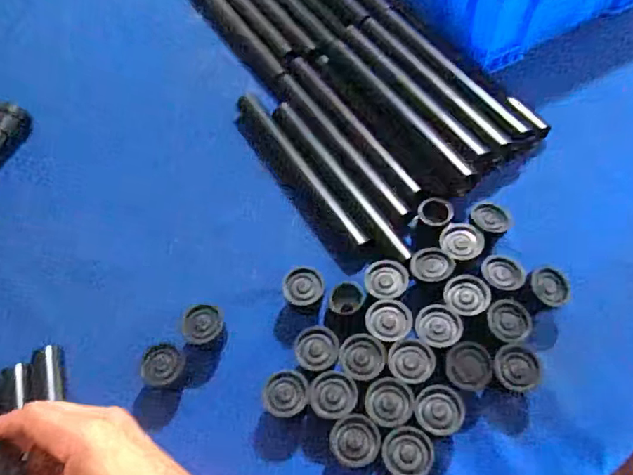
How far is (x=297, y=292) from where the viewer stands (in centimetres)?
45.4

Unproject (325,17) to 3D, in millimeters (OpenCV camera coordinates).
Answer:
(11, -254, 630)

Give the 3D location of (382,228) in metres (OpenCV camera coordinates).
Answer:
(0.059, -0.008, 0.486)

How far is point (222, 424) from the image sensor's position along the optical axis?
428 mm

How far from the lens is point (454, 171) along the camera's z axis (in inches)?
19.63

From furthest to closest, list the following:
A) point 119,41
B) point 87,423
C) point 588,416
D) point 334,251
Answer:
1. point 119,41
2. point 334,251
3. point 588,416
4. point 87,423

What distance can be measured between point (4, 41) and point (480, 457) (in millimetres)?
716

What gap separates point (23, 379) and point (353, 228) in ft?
0.984

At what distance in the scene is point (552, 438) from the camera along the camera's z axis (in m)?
0.408

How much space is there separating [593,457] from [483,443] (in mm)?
88

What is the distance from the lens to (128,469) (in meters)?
0.325

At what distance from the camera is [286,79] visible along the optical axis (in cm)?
59.4

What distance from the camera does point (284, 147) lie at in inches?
21.68

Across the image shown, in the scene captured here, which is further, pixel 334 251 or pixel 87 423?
pixel 334 251

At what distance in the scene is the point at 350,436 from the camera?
39.2cm

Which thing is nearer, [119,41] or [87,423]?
[87,423]

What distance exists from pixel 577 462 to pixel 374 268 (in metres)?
0.211

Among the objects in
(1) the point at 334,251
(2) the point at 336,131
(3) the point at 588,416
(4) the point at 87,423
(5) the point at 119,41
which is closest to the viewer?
(4) the point at 87,423

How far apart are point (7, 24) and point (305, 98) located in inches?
16.92

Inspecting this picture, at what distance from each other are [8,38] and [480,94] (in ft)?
1.904

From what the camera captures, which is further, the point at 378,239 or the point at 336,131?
the point at 336,131

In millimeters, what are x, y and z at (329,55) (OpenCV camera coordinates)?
(14, -201, 602)

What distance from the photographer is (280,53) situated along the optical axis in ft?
2.023
